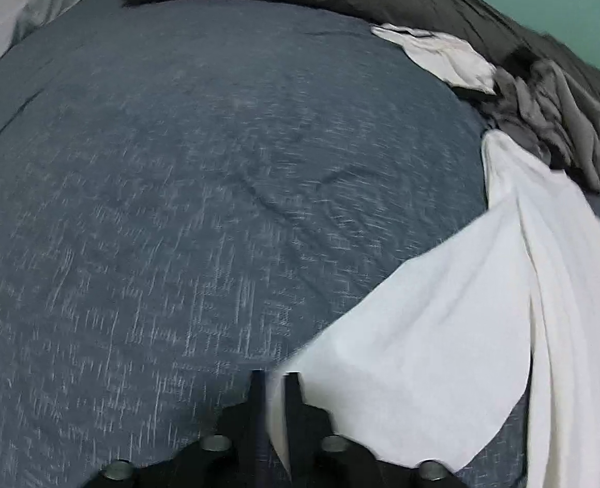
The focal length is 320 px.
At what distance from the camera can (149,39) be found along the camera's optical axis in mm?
360

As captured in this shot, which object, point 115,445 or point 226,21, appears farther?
point 226,21

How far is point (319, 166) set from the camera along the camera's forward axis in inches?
9.65

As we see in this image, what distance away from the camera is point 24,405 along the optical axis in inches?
4.25

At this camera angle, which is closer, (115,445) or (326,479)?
(326,479)

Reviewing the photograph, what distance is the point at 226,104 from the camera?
0.895ft

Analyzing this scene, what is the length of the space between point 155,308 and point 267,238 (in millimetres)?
79

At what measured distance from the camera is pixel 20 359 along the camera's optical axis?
0.121 m

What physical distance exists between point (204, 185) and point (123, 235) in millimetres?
65

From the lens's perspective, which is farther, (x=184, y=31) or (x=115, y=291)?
(x=184, y=31)

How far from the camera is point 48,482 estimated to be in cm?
8.8

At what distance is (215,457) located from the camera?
5.6 cm

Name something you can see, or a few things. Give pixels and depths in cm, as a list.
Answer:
- small white cloth (448, 54): 49.3 cm

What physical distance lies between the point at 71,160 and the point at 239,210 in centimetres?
15.6

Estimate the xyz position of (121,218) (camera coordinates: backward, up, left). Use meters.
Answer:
(-0.186, 0.020, 0.116)

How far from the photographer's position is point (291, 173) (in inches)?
9.22

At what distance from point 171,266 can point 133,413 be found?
8.5cm

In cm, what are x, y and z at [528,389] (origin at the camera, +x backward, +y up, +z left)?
(-17.3, -9.8, -17.4)
